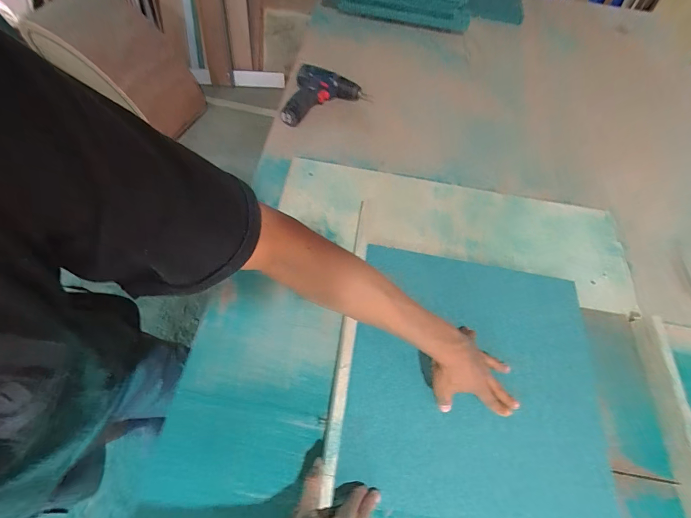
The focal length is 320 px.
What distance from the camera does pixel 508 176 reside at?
724 mm

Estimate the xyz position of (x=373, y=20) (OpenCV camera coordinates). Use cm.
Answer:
(8.7, -74.8, 101.0)

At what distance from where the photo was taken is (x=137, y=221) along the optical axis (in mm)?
225

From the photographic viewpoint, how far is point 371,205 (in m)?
0.655

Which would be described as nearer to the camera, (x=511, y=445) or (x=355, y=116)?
(x=511, y=445)

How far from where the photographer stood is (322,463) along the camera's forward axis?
1.390ft

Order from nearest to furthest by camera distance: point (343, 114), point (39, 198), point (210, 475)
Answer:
point (39, 198), point (210, 475), point (343, 114)

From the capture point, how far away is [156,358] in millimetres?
602

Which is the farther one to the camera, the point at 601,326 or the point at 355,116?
the point at 355,116

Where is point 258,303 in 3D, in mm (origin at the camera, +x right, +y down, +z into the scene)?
(-154, 79, 569)

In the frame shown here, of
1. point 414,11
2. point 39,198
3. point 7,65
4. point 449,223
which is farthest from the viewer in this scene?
point 414,11

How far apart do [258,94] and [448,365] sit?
6.597ft

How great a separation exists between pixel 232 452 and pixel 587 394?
21.96 inches

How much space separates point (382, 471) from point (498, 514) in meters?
0.163

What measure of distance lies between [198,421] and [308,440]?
16.7 centimetres

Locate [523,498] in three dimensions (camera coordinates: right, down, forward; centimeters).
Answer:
(24.5, 33.0, 45.9)

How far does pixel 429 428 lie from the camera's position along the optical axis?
0.489 metres

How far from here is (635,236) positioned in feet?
2.387

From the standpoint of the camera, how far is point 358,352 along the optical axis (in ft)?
1.708

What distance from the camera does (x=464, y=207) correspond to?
2.252 feet

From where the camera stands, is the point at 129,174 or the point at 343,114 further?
the point at 343,114

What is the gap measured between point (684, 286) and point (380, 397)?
0.673m

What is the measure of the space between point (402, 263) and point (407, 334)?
0.725 feet
